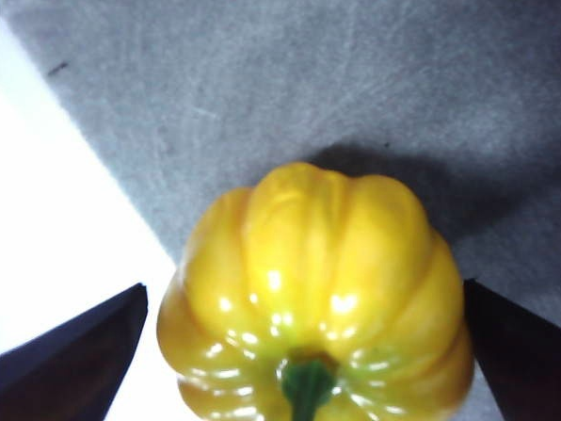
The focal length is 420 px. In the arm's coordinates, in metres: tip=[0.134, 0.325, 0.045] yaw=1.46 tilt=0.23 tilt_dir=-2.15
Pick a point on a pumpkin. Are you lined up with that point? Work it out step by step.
Pumpkin: at (315, 299)
Going straight down, the gripper lands at: (307, 295)
Error right in the image ≈ 0.007 m
Error up in the image ≈ 0.017 m
Image right, in the arm's axes = (cos(yaw), sin(yaw)) = (cos(1.46), sin(1.46)) = (0.111, 0.994)
Image up, in the arm's axes = (-sin(yaw), cos(yaw)) = (-0.994, 0.111)
Move = error right · image right + error up · image up = 0.007 · (0.111, 0.994) + 0.017 · (-0.994, 0.111) = (-0.016, 0.009) m
Goal = tip + move = (0.134, 0.325) + (-0.016, 0.009) = (0.118, 0.334) m
Distance to move = √((-0.016)² + 0.009²) = 0.018 m
Lined up (within 0.02 m)? 0.018 < 0.02, so yes
